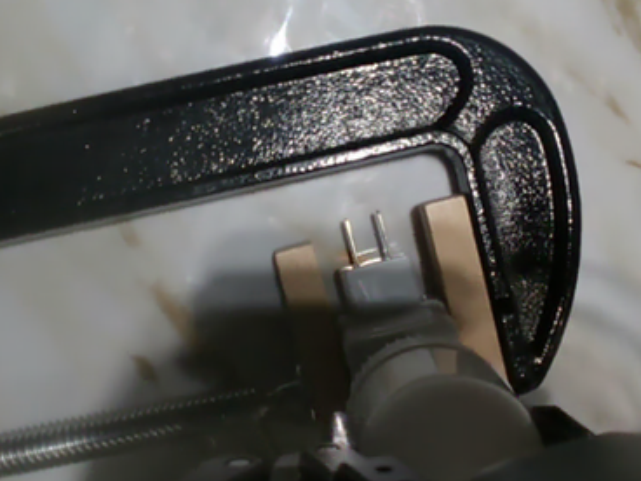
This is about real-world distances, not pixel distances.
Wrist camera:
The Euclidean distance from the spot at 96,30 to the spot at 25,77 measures 3.2 cm.
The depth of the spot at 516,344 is 29.5 cm.
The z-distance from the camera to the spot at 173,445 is 30.9 cm.
